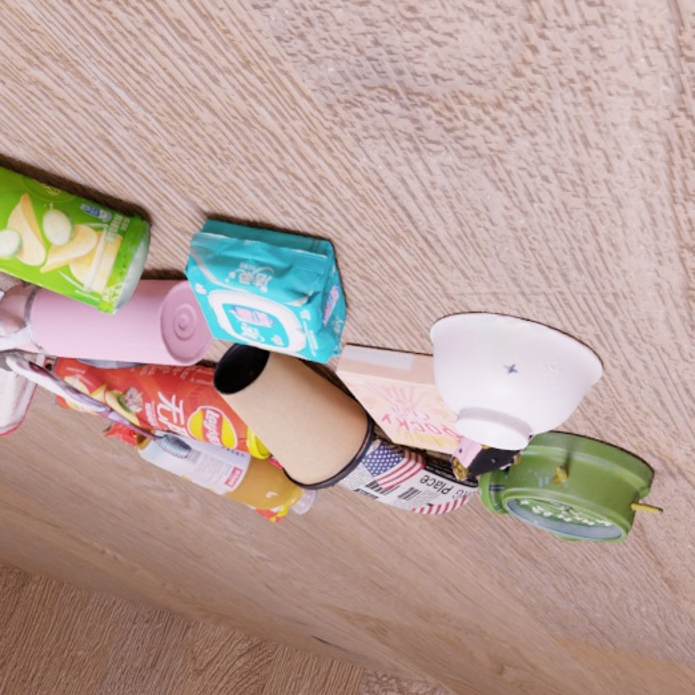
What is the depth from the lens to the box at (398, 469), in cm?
110.5
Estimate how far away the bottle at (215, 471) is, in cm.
121.0
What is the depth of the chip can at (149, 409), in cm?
112.5
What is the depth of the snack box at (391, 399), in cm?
97.7
